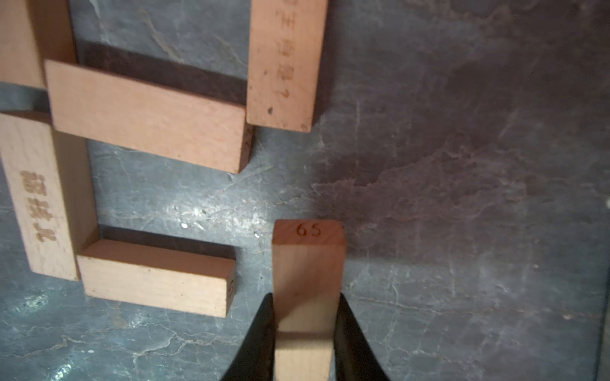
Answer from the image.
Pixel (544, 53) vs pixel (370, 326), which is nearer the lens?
pixel (544, 53)
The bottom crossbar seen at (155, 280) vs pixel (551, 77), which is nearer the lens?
pixel (551, 77)
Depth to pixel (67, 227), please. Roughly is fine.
10 centimeters
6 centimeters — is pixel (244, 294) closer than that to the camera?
no
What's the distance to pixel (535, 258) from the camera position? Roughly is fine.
11 centimeters
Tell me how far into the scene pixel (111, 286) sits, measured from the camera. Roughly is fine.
11 centimeters
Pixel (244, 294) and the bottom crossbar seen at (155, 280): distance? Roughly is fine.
5 centimeters
